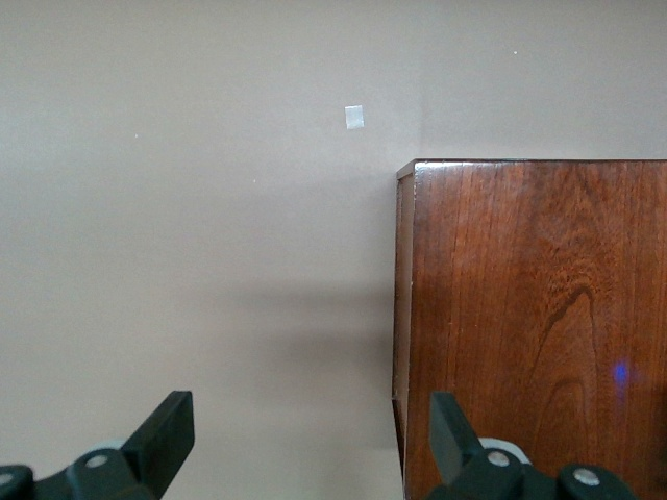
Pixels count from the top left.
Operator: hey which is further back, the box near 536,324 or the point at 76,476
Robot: The box near 536,324
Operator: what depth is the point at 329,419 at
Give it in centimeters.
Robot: 61.9cm
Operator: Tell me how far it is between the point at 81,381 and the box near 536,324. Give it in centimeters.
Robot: 65.9cm
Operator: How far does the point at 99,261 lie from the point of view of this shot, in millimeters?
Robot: 605mm
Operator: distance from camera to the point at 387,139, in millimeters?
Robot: 556mm
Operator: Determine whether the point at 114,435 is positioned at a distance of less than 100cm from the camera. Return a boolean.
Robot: True
